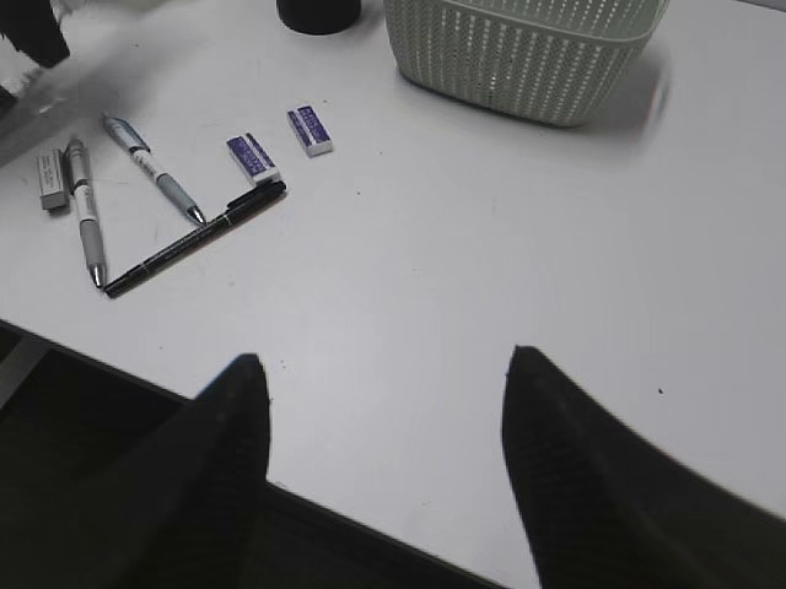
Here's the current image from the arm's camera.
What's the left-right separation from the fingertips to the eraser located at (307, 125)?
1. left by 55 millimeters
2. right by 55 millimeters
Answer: 1.
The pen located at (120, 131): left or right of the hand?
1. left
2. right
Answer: 1.
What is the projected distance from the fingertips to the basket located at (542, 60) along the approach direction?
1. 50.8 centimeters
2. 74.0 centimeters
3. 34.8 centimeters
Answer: 3.
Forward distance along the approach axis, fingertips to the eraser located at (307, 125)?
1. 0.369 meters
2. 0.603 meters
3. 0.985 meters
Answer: 1.
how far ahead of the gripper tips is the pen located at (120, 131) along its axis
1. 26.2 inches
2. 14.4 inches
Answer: 2.
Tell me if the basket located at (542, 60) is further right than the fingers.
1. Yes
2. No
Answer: 1.
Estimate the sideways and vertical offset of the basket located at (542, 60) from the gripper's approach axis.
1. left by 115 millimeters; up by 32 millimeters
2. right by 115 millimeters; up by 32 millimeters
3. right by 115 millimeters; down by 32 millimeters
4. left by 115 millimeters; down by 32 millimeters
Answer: 2.
